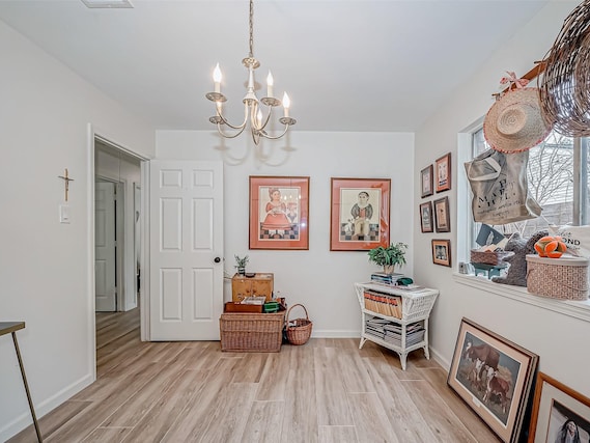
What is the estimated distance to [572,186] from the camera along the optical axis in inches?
55.8

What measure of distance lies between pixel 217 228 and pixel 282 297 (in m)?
1.10

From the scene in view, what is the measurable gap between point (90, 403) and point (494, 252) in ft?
10.0

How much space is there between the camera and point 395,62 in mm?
1952

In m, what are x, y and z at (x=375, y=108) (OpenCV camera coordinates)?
(0.79, -1.09, 2.69)

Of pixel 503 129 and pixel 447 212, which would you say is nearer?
pixel 503 129

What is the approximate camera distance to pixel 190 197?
327 cm

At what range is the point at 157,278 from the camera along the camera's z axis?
3275mm

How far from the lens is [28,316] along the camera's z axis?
1.88 metres

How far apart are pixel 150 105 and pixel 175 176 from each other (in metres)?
0.79

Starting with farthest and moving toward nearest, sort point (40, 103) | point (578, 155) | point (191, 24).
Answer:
point (40, 103), point (191, 24), point (578, 155)

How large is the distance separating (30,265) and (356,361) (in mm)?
2620

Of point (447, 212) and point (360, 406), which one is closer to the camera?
point (360, 406)

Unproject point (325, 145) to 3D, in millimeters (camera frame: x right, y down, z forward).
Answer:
(370, -910, 3380)

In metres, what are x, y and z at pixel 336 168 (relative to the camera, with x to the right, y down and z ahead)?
(0.51, -0.64, 3.37)

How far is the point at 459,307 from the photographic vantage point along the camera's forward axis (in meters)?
2.27

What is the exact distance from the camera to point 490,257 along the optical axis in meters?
1.89

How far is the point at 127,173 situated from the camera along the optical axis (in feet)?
15.0

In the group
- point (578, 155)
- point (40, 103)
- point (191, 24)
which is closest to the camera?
point (578, 155)

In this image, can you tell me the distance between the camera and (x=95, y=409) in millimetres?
2045

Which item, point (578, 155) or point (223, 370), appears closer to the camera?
point (578, 155)

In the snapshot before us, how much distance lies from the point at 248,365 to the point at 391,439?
1403 mm

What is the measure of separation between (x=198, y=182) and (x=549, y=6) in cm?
312
